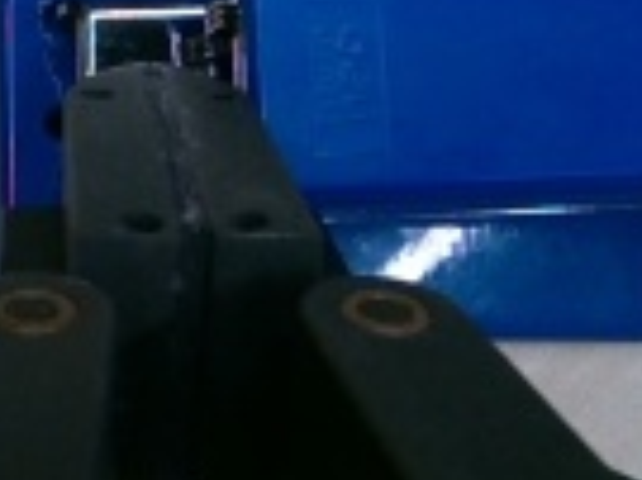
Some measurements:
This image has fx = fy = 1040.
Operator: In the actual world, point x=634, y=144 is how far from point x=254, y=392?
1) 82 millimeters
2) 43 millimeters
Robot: 2
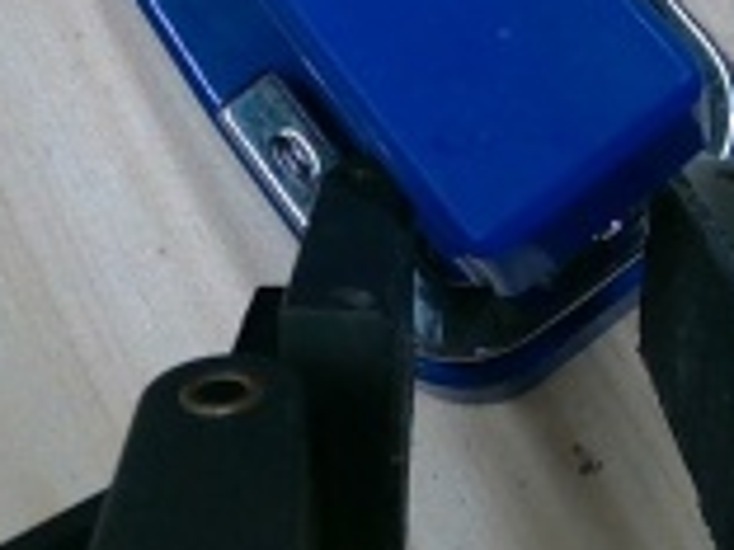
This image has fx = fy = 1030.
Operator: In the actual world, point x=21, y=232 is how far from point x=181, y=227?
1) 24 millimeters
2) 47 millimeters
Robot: 1
